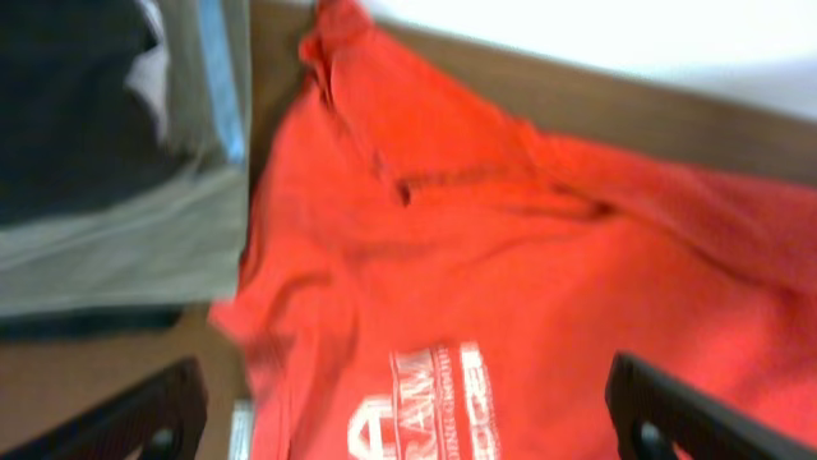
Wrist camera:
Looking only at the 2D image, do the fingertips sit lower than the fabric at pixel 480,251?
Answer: Yes.
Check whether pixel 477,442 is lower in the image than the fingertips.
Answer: Yes.
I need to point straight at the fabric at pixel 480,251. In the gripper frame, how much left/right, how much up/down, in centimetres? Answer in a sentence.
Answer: It's 5.3 cm right and 7.8 cm down.
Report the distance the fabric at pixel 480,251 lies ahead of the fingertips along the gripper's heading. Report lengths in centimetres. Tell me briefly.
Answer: About 20.2 cm.
